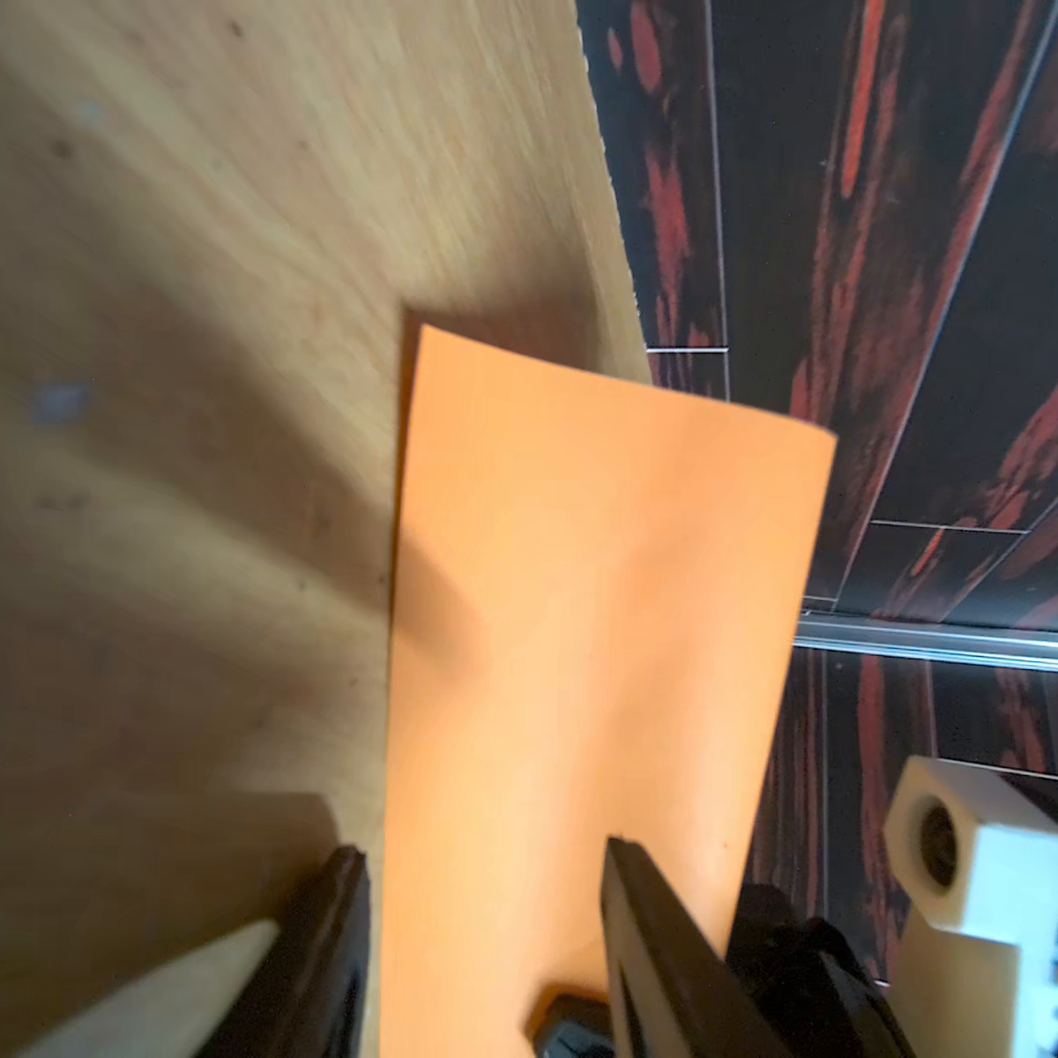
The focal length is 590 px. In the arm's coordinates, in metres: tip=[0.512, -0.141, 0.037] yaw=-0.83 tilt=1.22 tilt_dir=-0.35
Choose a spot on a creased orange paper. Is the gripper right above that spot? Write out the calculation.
Creased orange paper: at (607, 523)
Going straight down, the gripper lands at: (363, 844)
Error right in the picture ≈ 0.025 m
Error up in the picture ≈ 0.051 m
Picture right, in the arm's axes = (cos(yaw), sin(yaw)) = (cos(-0.83), sin(-0.83)) = (0.675, -0.738)
Picture up, in the arm's axes = (-sin(yaw), cos(yaw)) = (0.738, 0.675)
Move = error right × picture right + error up × picture up = 0.025 × (0.675, -0.738) + 0.051 × (0.738, 0.675) = (0.055, 0.016) m
Target = tip + move = (0.512, -0.141) + (0.055, 0.016) = (0.567, -0.125) m
Distance to move = √(0.055² + 0.016²) = 0.057 m
Lined up (within 0.02 m)? 0.057 ≥ 0.02, so no
